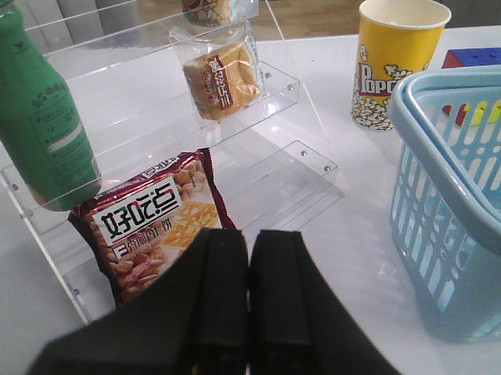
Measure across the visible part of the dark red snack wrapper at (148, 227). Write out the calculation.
Real size ≈ 13.6 cm
Edges: (95, 257), (217, 189)
Size in the image = sqrt((217 - 95)^2 + (257 - 189)^2) = 140 px
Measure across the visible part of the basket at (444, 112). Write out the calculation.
Real size ≈ 26.4 cm
Edges: (444, 69), (444, 338)
Size in the image = 338 - 69 = 269 px
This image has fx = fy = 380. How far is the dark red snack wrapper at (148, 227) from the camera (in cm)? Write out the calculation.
Distance from the camera = focal length * real size / size in the image = 380 * 13.6 / 140 = 36.9 cm
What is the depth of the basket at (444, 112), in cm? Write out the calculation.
Distance from the camera = focal length * real size / size in the image = 380 * 26.4 / 269 = 37.3 cm
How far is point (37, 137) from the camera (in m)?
0.314
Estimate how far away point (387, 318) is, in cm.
39.3
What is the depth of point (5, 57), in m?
0.281
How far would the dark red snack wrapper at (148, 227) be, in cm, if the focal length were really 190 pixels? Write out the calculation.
Distance from the camera = focal length * real size / size in the image = 190 * 13.6 / 140 = 18.5 cm
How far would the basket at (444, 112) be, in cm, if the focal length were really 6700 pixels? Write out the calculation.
Distance from the camera = focal length * real size / size in the image = 6700 * 26.4 / 269 = 657.5 cm
